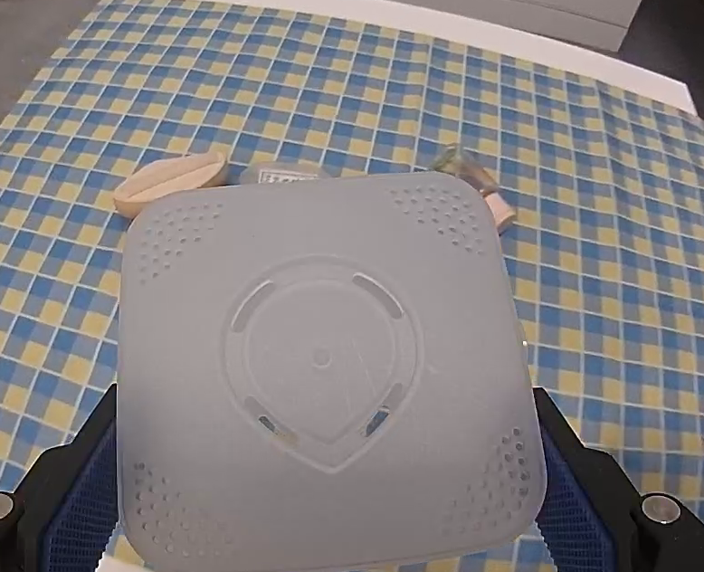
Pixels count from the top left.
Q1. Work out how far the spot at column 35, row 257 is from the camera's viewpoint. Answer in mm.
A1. Somewhere near 299 mm.

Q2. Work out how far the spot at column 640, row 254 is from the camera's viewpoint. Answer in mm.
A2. Somewhere near 345 mm.

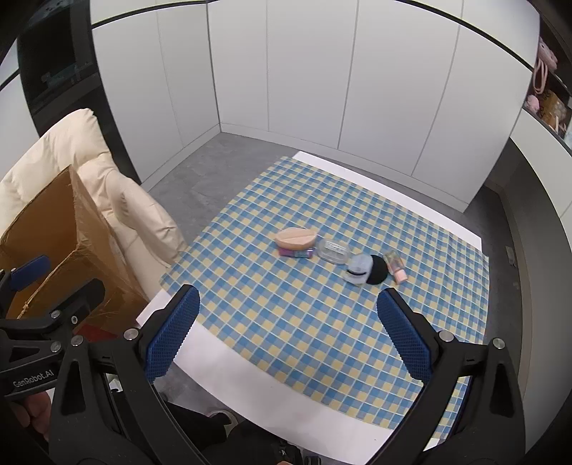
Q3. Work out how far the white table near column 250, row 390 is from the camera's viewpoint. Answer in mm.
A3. Somewhere near 238 mm.

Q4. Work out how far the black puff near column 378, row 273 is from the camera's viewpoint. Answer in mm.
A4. Somewhere near 339 mm.

